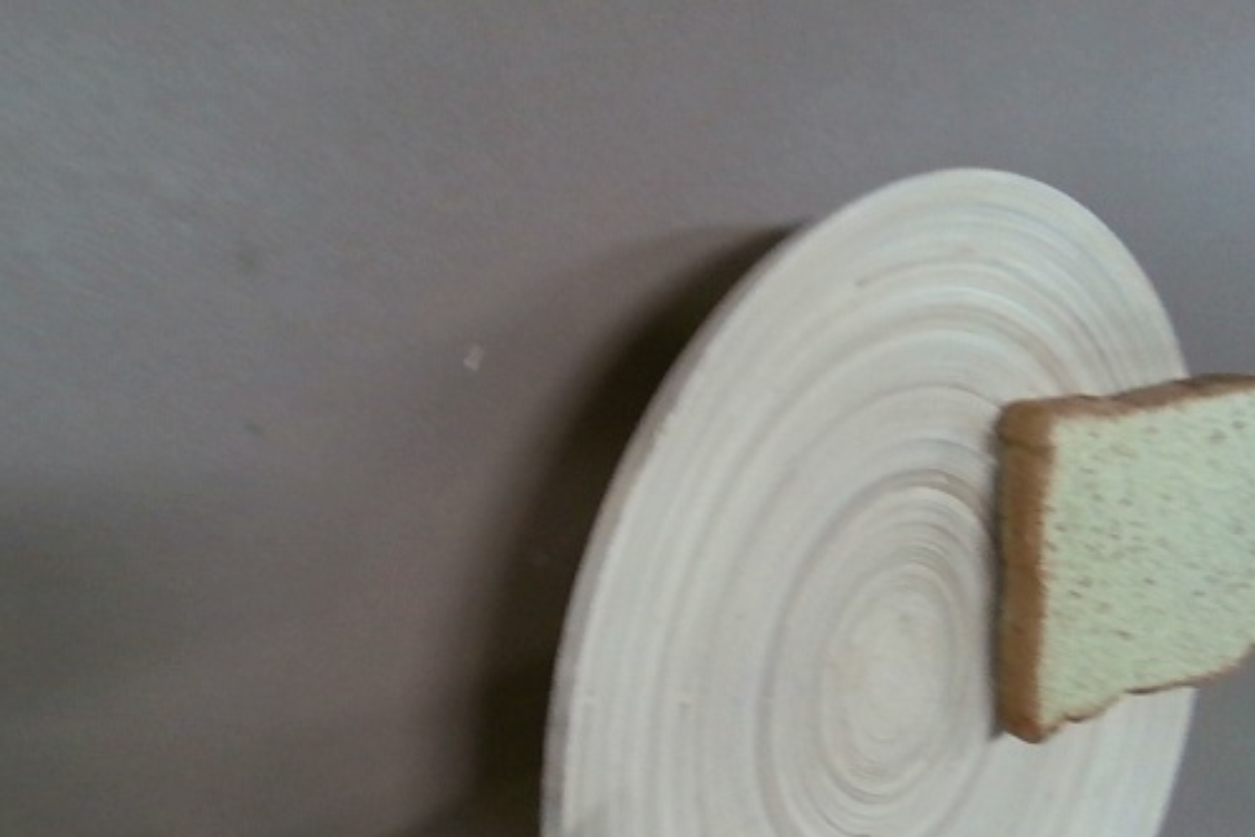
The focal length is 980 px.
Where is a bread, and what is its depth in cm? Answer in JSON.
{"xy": [1163, 510], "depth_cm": 32.3}
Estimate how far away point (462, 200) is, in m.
0.21
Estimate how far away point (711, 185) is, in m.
0.25
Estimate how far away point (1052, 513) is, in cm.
30.7
